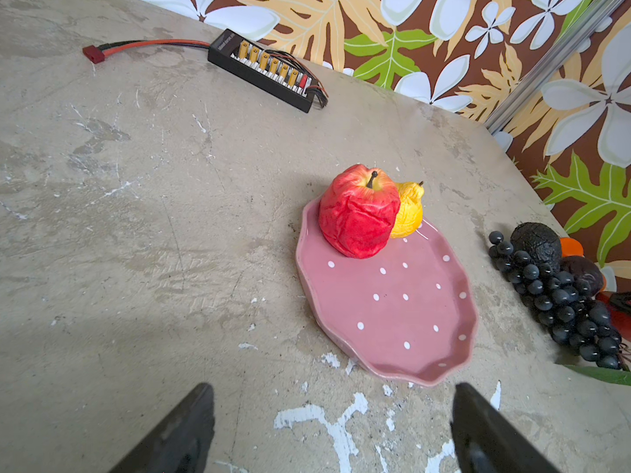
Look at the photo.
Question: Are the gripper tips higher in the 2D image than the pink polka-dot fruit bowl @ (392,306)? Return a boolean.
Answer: False

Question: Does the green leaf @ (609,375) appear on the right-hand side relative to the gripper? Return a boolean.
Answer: True

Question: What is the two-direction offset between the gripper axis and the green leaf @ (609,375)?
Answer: Right 30.7 centimeters; down 19.1 centimeters

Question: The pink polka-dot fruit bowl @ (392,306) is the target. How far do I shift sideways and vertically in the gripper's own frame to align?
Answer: Right 5.5 centimeters; down 9.1 centimeters

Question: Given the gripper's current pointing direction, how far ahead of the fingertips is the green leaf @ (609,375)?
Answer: ~16.4 centimeters

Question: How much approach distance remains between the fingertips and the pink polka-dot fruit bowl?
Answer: ~15.3 centimeters

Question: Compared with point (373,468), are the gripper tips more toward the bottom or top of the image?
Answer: Top

